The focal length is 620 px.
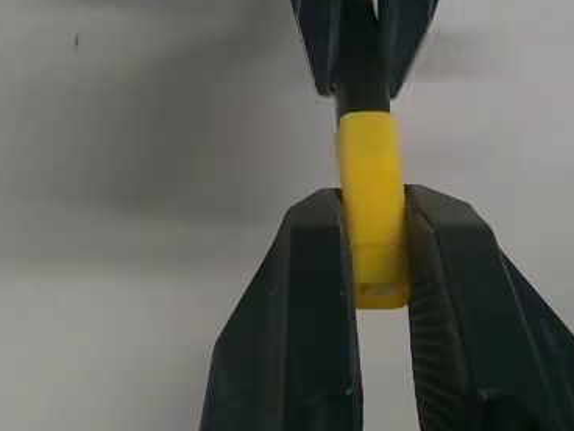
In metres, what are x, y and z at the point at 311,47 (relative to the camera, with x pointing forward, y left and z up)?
(0.109, -0.004, 0.030)

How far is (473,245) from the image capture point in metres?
0.07

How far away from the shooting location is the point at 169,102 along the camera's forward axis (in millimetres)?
164

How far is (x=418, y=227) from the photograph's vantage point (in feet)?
0.28

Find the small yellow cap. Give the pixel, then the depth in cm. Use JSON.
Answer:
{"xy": [372, 166], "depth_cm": 9.4}

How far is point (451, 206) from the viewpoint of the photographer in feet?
0.28

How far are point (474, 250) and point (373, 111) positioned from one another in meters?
0.03

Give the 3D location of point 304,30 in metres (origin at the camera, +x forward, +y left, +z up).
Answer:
(0.108, -0.003, 0.033)

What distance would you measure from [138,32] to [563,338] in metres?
0.14

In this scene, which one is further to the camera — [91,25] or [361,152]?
[91,25]

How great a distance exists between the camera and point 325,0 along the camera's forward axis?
106 mm

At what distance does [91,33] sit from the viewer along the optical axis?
171mm

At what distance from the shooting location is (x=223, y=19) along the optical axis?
0.17 metres

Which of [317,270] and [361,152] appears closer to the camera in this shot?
[317,270]

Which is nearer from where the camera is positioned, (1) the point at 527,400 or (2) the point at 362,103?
(1) the point at 527,400

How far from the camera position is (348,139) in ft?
0.32

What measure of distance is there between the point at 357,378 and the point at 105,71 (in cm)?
13.2

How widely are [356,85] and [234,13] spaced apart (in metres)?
0.07
